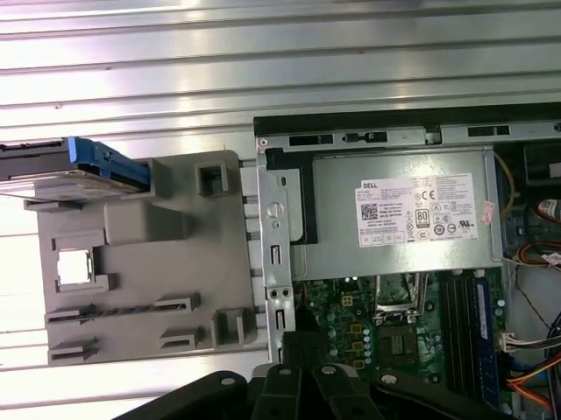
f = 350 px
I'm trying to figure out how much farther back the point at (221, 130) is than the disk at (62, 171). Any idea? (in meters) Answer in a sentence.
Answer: The depth of the point at (221, 130) exceeds that of the disk at (62, 171) by 0.160 m.
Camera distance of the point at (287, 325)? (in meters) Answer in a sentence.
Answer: The depth of the point at (287, 325) is 0.204 m.
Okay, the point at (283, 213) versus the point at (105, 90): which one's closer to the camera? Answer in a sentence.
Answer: Of the point at (105, 90) and the point at (283, 213), the one nearer the lens is the point at (283, 213).
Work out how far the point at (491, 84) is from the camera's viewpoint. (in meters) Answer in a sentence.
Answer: From the viewpoint of this photo, the point at (491, 84) is 0.390 m away.
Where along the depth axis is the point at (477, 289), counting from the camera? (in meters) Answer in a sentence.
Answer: From the viewpoint of this photo, the point at (477, 289) is 0.349 m away.
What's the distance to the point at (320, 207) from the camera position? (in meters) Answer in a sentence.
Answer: Seen from the camera, the point at (320, 207) lies at a depth of 0.220 m.
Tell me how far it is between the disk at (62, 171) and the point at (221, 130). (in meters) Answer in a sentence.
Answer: The distance of the disk at (62, 171) from the point at (221, 130) is about 0.188 m.
